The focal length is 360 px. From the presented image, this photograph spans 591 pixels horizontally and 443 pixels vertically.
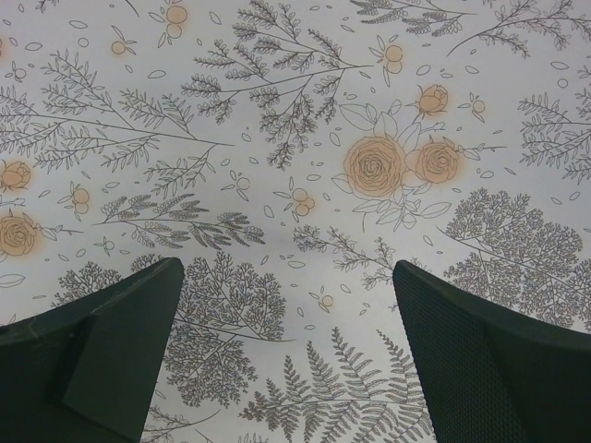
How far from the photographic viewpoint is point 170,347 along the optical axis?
0.242m

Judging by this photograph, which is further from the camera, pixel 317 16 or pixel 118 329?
pixel 317 16

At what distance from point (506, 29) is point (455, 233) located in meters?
0.132

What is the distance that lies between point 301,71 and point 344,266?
12.8 centimetres

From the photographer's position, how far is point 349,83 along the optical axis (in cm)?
22.8

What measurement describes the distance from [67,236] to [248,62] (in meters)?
0.163

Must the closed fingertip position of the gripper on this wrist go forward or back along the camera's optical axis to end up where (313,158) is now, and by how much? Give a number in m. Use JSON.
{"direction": "forward", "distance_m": 0.083}

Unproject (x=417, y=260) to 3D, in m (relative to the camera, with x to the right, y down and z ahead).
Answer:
(0.085, 0.023, 0.237)

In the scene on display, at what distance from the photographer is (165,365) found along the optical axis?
0.243 m

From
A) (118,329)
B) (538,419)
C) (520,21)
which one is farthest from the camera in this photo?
(520,21)

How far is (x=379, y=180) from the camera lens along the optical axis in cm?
23.3

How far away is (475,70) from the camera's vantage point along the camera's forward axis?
228 millimetres

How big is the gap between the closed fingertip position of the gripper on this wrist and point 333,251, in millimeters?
93

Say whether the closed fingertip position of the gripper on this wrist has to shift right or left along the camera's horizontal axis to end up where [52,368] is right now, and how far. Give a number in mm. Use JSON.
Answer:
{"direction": "left", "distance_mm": 45}

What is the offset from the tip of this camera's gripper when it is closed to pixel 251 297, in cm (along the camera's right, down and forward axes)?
(-2.3, 3.0, 9.0)

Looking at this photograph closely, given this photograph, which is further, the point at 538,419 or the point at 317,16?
the point at 317,16

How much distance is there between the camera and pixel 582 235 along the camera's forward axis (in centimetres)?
23.6

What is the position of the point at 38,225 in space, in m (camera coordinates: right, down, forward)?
(-0.164, 0.000, 0.236)

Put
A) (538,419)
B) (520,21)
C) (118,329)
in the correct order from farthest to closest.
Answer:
(520,21)
(118,329)
(538,419)

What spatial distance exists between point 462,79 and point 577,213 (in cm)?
11.6

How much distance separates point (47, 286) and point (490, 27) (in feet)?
1.092

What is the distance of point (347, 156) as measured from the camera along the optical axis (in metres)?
0.232

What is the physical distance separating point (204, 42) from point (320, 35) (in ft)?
0.241

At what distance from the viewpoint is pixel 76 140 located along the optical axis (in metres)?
0.231

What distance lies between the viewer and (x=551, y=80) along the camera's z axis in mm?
228

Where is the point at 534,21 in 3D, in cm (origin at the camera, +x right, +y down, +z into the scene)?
(15.5, -12.8, 22.5)
